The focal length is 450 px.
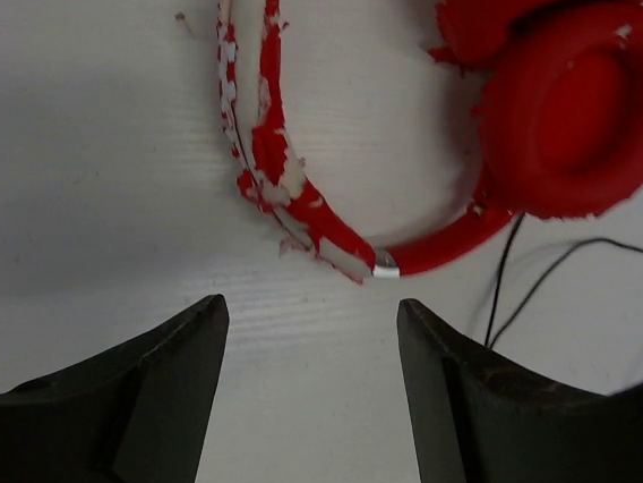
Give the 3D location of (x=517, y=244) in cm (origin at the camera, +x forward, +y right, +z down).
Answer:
(26.1, 11.6, 0.2)

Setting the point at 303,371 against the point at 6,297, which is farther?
the point at 303,371

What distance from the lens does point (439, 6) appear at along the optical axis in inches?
8.08

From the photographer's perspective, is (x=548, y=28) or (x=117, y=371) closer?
(x=117, y=371)

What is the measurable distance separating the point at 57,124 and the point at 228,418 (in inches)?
5.93

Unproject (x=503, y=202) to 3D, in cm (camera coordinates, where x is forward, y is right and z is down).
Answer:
(21.5, 8.8, -1.9)

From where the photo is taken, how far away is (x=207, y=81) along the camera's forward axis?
0.18 meters

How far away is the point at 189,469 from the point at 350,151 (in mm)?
149

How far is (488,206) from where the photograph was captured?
22.1cm

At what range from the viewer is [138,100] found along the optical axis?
6.91 inches

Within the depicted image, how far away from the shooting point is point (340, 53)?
200mm

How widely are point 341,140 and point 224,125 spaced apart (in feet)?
0.18

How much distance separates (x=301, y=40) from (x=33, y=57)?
10.2cm

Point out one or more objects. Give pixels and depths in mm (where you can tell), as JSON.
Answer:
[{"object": "round padded ear cup", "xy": [579, 106], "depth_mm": 193}, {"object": "headband", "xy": [276, 151], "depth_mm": 163}, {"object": "cable", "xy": [499, 285]}]

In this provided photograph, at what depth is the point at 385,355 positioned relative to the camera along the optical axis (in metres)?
0.24

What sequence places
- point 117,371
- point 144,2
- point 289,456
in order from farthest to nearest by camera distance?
point 289,456 > point 144,2 > point 117,371

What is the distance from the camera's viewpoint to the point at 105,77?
6.69 inches

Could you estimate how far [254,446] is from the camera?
22.6 cm
